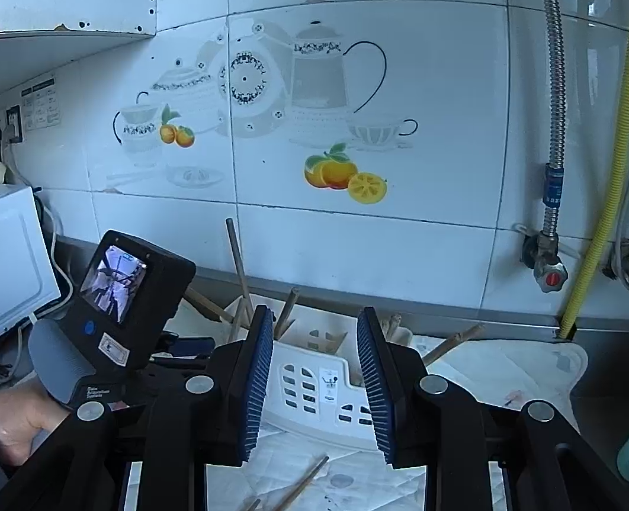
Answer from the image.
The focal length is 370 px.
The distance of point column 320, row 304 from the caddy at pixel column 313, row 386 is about 0.137 metres.
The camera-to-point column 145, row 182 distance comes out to 0.524 metres.
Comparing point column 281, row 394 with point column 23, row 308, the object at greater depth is point column 23, row 308.
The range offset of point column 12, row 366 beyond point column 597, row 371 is 0.063 metres.
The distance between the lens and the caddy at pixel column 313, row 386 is 0.354 metres.
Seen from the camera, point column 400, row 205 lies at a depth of 0.412 metres.
